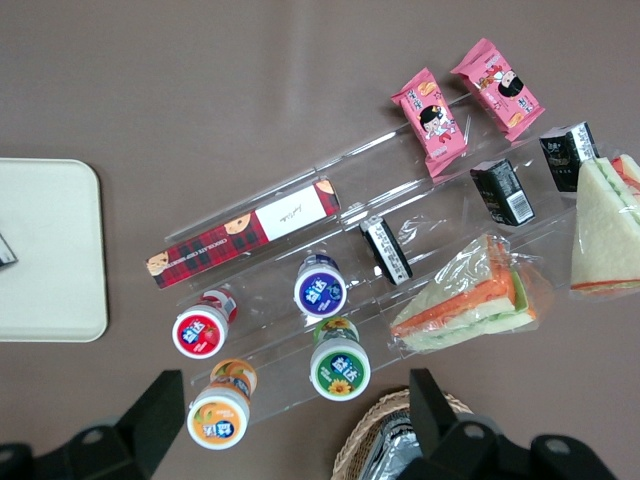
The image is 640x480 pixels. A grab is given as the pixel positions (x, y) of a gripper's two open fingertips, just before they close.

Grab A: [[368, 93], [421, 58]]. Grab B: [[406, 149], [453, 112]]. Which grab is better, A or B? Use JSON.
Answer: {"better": "B", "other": "misses"}

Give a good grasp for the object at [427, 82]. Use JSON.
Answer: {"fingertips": [[401, 141], [451, 104]]}

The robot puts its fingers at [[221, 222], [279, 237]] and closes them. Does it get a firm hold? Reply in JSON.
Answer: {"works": false, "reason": "too_narrow"}

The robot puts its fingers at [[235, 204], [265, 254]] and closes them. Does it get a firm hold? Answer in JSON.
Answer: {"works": true}

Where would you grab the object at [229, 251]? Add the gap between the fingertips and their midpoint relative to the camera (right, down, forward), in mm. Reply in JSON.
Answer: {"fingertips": [[234, 208], [257, 254]], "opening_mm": 64, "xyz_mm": [-97, -11, 477]}

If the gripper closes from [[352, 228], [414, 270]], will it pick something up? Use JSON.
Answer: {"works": false, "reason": "blocked"}

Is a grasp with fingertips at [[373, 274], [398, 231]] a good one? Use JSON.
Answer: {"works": true}

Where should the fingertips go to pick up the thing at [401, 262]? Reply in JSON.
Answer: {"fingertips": [[364, 259], [402, 237]]}

